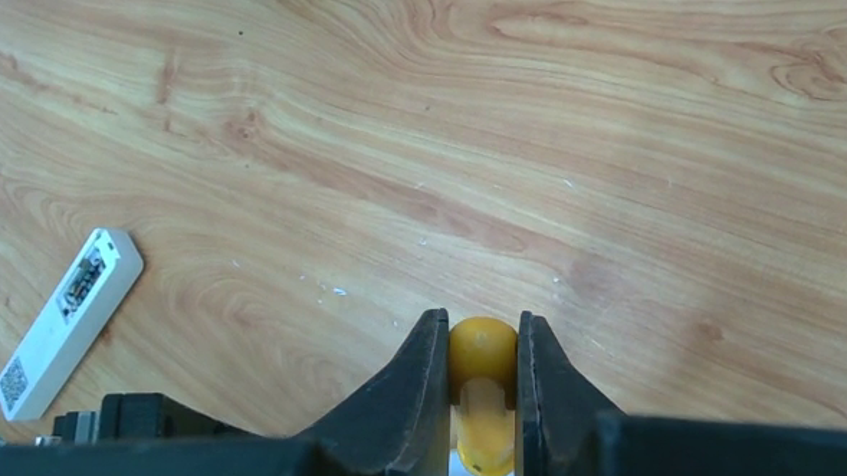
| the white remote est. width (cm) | 3.8 |
